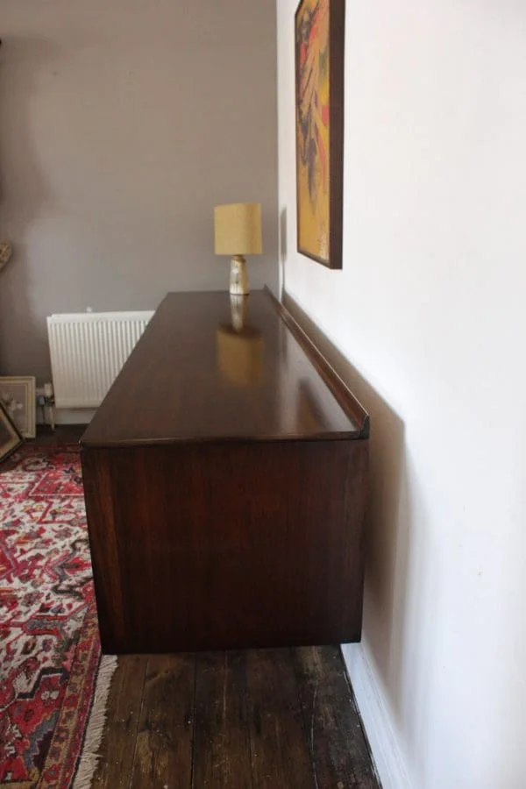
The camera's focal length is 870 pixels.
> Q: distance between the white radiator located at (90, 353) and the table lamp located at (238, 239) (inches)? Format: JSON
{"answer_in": 42.3}
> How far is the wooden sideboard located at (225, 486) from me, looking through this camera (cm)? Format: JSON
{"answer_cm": 194.1}
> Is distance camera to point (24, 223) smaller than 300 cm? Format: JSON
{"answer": false}
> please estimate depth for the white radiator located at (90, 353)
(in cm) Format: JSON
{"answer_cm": 434.4}
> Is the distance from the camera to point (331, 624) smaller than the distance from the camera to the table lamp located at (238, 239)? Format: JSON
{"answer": true}
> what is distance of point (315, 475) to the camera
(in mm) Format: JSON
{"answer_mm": 1945}
